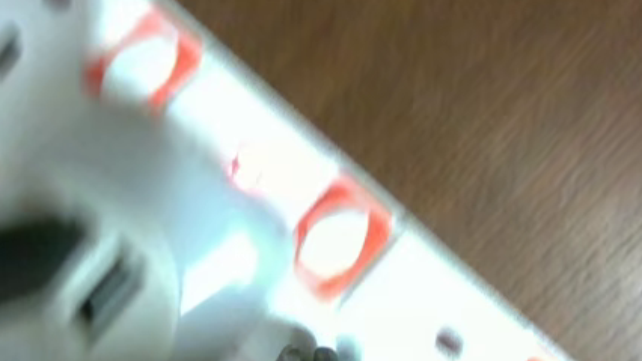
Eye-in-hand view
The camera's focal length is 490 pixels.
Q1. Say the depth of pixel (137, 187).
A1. It's about 6.8 centimeters away.

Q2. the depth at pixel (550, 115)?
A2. 12.0 centimeters or so.

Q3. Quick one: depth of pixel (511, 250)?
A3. 12.1 centimeters or so.

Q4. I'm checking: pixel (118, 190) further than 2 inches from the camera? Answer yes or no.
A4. yes

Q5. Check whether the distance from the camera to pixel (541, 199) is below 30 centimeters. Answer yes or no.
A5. yes

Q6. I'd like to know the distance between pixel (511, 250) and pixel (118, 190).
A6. Roughly 9.3 centimeters in a straight line.

